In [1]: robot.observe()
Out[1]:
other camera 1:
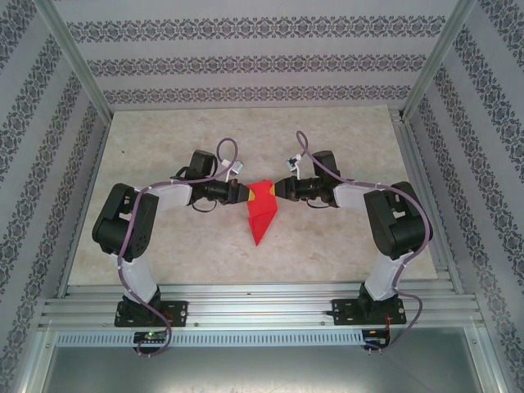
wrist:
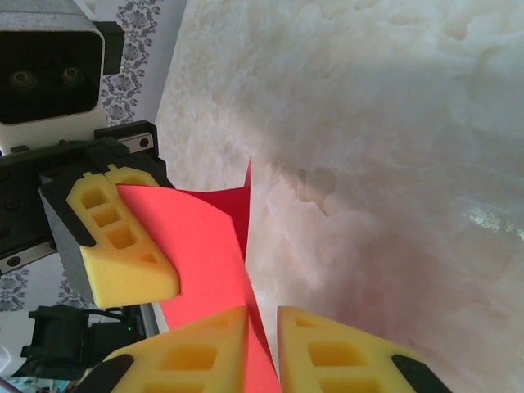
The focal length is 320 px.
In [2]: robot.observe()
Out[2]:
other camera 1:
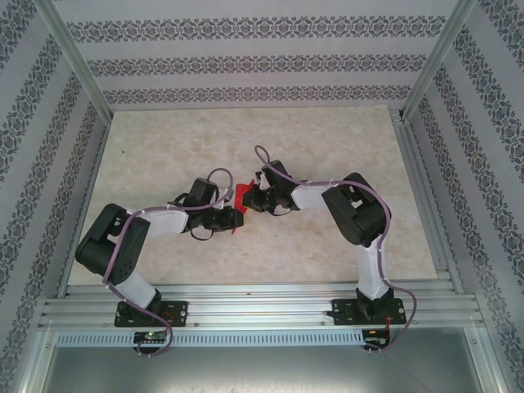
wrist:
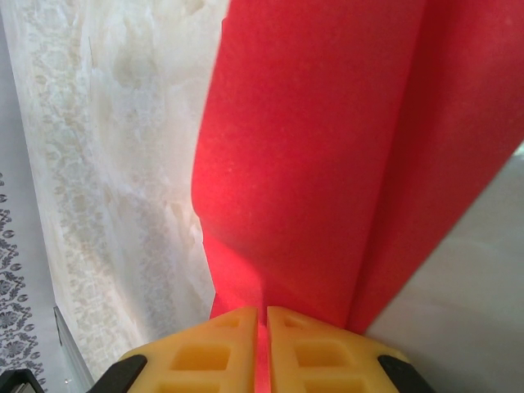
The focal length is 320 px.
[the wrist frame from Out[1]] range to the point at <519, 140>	12.0 cm
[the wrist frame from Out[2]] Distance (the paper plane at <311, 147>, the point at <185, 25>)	6.8 cm
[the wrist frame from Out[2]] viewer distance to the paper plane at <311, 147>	7.5 cm
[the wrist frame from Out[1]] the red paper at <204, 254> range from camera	10.3 cm
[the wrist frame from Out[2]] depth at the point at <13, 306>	52.6 cm
